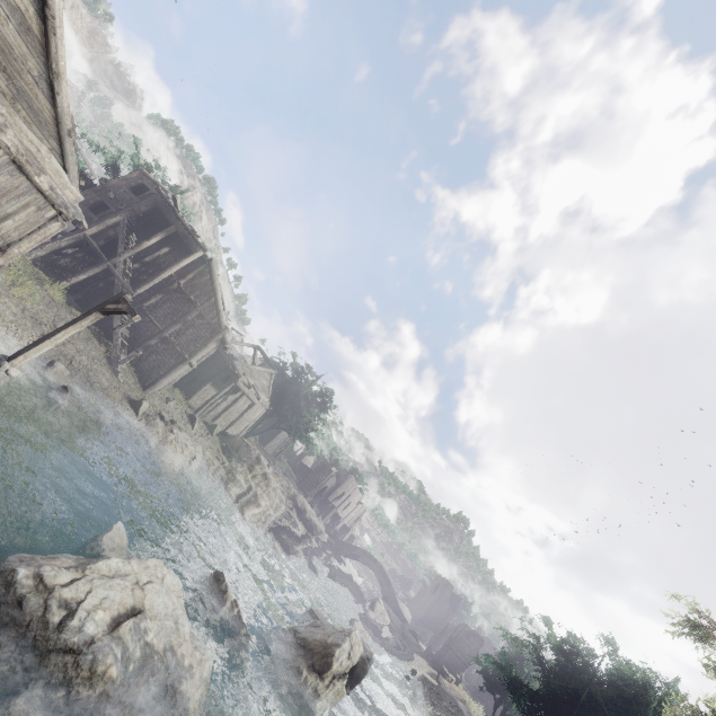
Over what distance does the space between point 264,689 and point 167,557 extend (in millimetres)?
6375

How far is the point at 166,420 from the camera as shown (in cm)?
2452

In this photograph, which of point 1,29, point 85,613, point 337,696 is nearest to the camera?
point 85,613

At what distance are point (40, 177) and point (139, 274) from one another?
16.7 m

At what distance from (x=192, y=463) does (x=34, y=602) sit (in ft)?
65.3

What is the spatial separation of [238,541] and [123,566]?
56.7 feet

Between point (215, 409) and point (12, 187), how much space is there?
2892cm

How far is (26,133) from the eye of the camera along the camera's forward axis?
30.9 ft

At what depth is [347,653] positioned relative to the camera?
15.9 metres

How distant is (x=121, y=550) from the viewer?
1175 centimetres

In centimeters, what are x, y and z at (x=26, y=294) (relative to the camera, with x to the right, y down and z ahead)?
(-1665, -317, 1806)

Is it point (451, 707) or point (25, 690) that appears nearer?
point (25, 690)

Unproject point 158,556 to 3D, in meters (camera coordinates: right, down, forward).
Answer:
(-8.24, 8.15, 14.85)

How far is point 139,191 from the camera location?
25.9 m

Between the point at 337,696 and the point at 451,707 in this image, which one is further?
the point at 451,707

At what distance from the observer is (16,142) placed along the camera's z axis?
933 centimetres

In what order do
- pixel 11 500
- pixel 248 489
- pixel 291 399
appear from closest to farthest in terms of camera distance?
pixel 11 500 < pixel 248 489 < pixel 291 399

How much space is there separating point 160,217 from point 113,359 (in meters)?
11.3

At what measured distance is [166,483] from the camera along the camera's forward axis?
804 inches

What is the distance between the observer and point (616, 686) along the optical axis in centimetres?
2411

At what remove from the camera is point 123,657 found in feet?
24.9

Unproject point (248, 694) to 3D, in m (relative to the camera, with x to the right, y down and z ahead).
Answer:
(-4.05, 12.35, 13.29)
